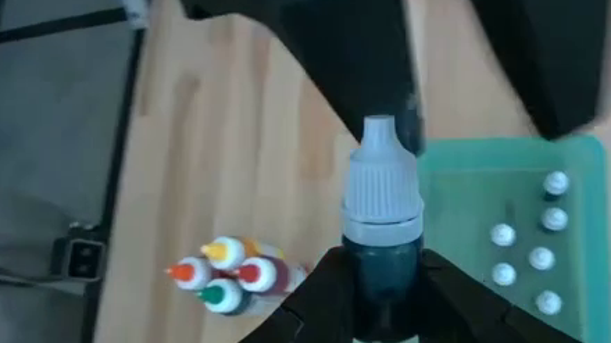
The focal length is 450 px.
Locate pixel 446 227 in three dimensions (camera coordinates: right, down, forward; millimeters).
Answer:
(132, 52, 409)

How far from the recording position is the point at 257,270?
14.32 inches

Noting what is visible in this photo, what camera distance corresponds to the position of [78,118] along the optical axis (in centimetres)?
192.1

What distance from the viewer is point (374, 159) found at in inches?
3.54

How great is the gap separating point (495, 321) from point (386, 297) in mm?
26

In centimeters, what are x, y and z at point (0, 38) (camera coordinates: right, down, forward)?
(-142.6, -62.4, 228.4)

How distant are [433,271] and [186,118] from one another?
0.511m

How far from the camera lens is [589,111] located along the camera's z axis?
6.1cm

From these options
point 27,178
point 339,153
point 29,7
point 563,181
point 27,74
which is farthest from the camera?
point 29,7

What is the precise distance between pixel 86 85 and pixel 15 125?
386 millimetres

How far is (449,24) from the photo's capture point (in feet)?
1.536

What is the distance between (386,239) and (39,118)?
88.29 inches

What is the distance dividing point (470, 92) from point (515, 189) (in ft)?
0.355

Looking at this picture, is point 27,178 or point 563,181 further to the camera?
point 27,178

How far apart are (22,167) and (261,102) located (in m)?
1.808

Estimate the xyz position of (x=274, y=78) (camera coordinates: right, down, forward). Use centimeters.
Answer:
(-3.4, -10.7, 53.2)

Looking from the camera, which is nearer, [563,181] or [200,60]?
[563,181]

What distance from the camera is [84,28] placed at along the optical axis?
6.826 ft

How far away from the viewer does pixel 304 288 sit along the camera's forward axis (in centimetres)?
8.1

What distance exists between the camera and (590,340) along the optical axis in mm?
337

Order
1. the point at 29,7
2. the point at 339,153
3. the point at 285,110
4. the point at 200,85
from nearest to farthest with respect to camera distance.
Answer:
the point at 339,153, the point at 285,110, the point at 200,85, the point at 29,7

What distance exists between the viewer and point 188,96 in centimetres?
57.2
